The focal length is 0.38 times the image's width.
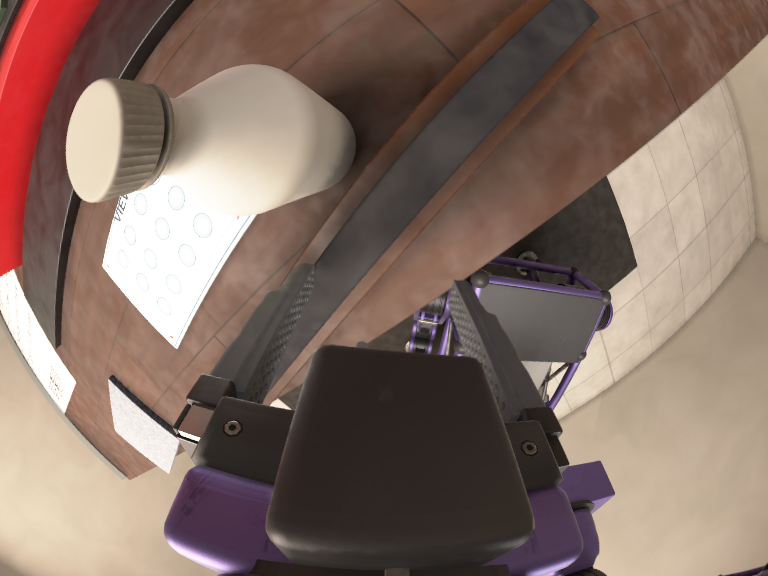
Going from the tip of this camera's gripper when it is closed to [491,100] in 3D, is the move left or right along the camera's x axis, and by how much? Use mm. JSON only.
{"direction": "right", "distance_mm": 61}

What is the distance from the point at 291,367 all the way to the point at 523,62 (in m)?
0.290

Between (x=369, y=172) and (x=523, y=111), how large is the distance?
111 mm

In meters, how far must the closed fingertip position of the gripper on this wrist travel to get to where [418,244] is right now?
0.070

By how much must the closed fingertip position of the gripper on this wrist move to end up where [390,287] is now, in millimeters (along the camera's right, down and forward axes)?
(6, 2, 73)

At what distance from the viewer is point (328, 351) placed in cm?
4.8

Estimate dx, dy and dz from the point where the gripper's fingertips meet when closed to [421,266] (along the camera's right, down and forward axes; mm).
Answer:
(31, -15, 63)

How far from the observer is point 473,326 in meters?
0.125

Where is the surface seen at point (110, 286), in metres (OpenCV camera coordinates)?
(-0.372, -0.002, 0.268)

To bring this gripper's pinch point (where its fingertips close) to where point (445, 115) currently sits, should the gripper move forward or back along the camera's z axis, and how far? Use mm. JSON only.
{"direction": "back", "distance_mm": 32}

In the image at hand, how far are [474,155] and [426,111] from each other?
0.041 metres

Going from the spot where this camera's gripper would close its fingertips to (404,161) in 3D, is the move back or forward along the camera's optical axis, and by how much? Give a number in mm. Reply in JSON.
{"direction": "back", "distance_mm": 19}

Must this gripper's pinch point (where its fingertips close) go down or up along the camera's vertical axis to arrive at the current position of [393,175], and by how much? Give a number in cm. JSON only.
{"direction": "up", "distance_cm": 6.1}

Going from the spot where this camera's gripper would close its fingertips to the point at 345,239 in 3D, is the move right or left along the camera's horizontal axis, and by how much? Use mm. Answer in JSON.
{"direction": "left", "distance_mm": 22}

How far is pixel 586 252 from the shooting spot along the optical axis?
93.9 cm

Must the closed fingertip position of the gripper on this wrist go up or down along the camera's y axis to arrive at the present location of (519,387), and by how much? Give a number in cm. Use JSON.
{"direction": "down", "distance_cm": 3.6}

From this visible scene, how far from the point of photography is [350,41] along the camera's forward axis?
0.527 ft

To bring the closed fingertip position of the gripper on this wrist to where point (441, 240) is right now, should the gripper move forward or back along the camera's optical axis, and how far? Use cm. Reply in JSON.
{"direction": "forward", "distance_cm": 5.3}

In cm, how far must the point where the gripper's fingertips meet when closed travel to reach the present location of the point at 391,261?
3.4

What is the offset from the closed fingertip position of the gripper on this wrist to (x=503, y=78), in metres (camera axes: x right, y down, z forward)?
(0.068, -0.116, -0.045)
